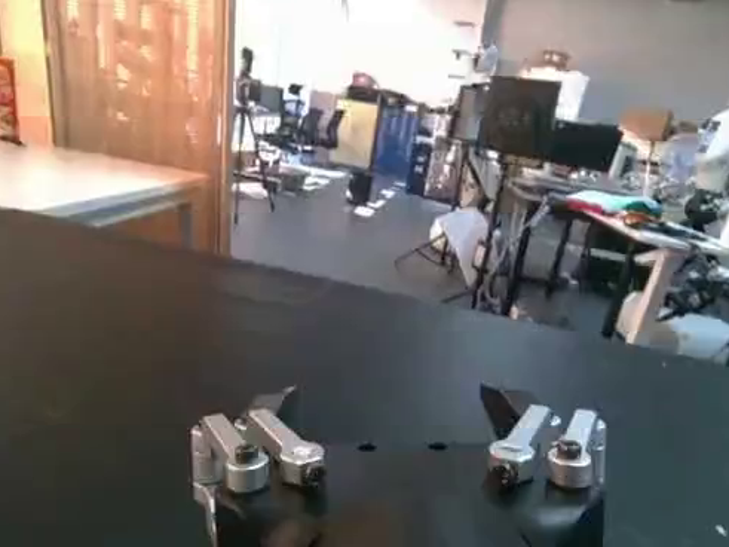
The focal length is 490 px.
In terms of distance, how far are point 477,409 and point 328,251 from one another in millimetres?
3348

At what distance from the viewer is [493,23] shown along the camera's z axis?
662.8 cm

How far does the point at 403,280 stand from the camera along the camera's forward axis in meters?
3.37

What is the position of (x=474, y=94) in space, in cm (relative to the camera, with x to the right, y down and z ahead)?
(68.4, -111.0, 305.9)

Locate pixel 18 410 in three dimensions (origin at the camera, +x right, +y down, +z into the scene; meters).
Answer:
(-0.235, 0.093, 0.332)

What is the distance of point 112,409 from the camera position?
0.35 m

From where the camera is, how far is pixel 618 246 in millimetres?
3865

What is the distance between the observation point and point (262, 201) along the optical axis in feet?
16.50

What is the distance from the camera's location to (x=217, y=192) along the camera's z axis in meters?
1.23

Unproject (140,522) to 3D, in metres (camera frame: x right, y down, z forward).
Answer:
(-0.121, 0.134, 0.262)

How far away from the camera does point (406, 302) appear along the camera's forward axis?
64.1 cm

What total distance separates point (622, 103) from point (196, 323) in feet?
25.35

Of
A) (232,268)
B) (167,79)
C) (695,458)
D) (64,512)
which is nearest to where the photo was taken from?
(64,512)

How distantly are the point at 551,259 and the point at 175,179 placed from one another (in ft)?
11.92

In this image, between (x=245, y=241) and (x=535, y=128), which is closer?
(x=535, y=128)

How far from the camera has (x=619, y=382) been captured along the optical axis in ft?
1.69

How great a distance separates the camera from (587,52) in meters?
6.64

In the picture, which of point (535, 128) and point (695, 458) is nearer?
point (695, 458)

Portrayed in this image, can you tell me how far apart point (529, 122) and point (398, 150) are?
5274 mm

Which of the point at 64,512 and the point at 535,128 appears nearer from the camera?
the point at 64,512

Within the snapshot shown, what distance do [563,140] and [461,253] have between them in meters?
1.33

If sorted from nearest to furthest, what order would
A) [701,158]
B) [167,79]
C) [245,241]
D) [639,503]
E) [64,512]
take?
[64,512]
[639,503]
[167,79]
[701,158]
[245,241]

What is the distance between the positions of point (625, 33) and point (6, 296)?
7.92 m
